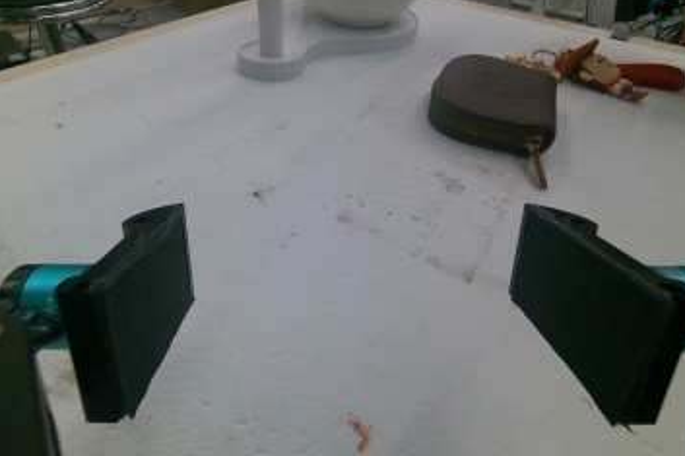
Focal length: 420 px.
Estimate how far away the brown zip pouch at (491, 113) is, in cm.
27.1
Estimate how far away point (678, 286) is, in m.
0.065
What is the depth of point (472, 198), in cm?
24.6
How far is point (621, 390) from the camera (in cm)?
7.2
